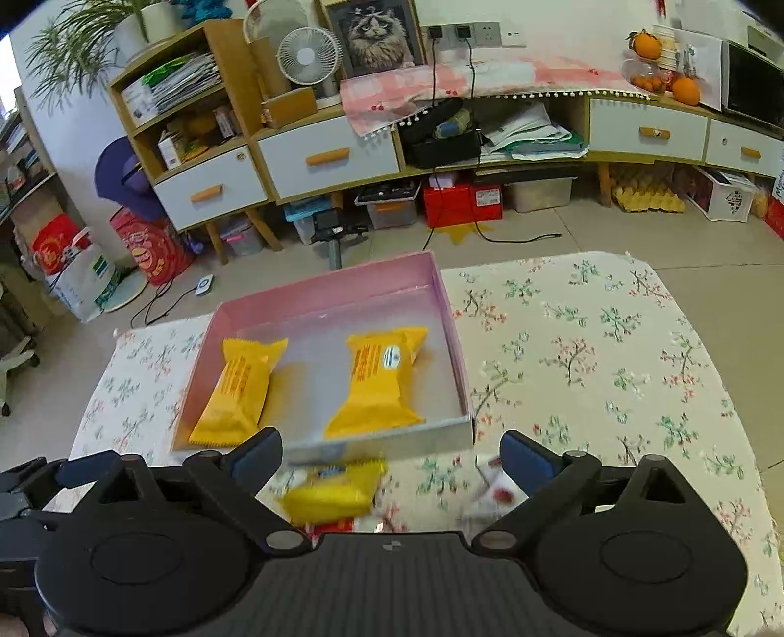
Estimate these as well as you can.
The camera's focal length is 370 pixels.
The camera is 254 mm above the table.
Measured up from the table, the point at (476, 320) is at 0 mm.
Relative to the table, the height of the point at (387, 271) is 33 mm.
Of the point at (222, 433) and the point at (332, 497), the point at (332, 497) is higher.
